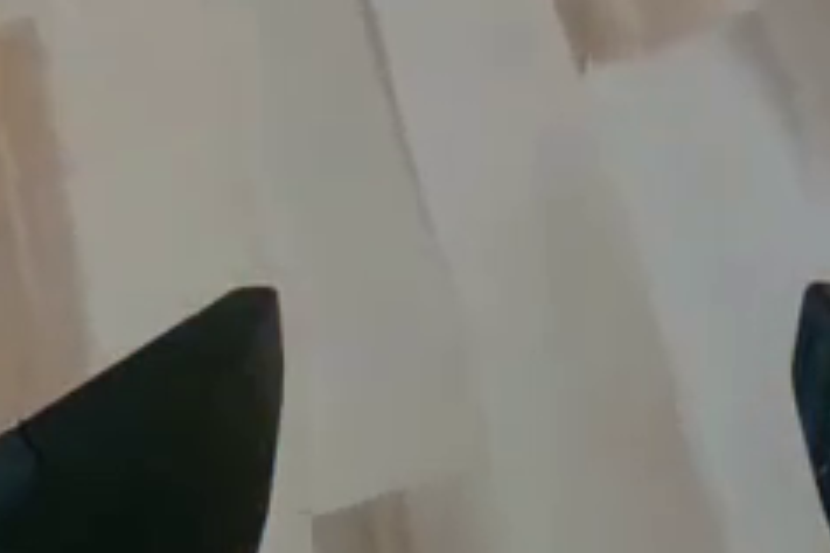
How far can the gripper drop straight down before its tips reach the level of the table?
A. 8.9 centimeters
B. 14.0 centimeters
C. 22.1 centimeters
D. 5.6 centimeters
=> B
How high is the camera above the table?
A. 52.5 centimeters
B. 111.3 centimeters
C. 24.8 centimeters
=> C
